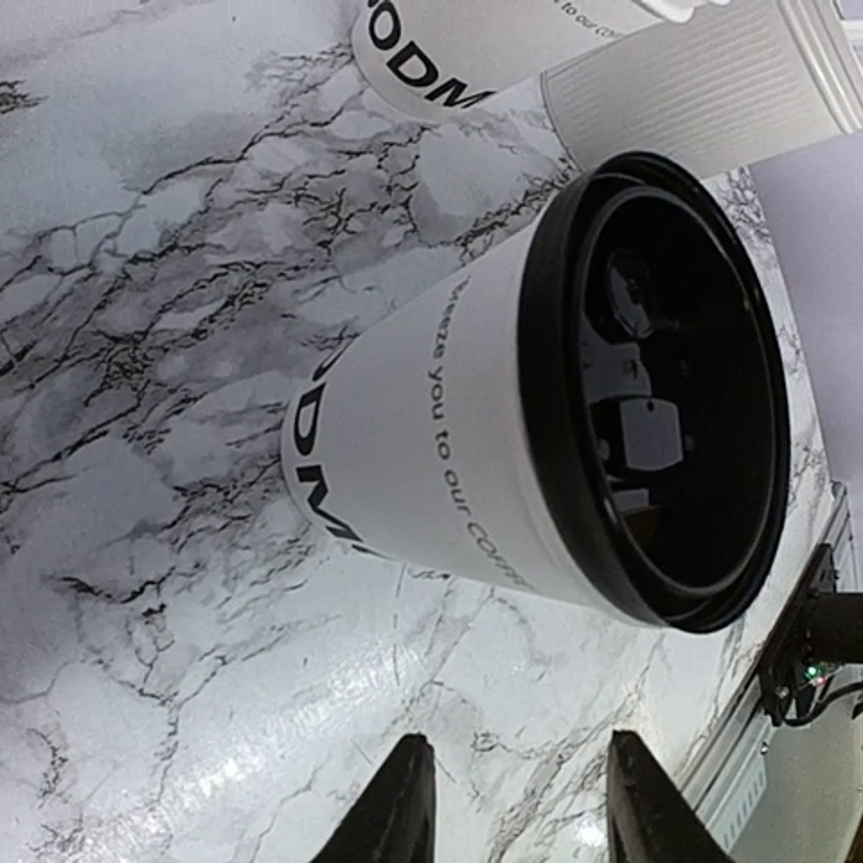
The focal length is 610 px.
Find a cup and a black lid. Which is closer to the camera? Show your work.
Cup: at (561, 427), depth ≈ 8.0 cm
Black lid: at (689, 484), depth ≈ 13.5 cm
Comparison: 8.0 < 13.5
Closer: cup
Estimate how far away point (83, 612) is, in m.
0.12
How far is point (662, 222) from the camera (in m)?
0.12
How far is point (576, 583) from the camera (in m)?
0.09
